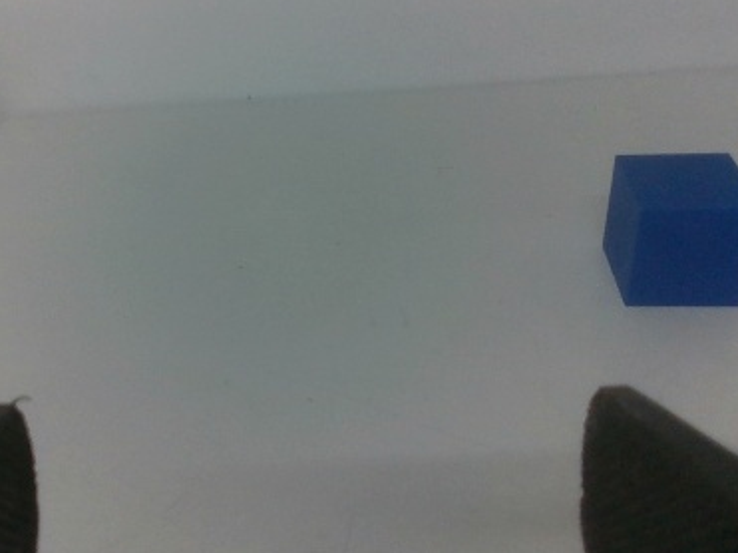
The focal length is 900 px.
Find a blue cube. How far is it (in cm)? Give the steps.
Location: (687, 207)
Opposite edges: (684, 154), (684, 305)
Apparent size = 305 − 154 = 151 px
Physical size ≈ 6.9 cm
Distance = focal length × physical size / apparent size = 900 × 6.9 / 151 = 41.1 cm
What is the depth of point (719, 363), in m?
0.375
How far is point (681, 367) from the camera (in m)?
0.374
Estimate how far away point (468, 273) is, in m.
0.442
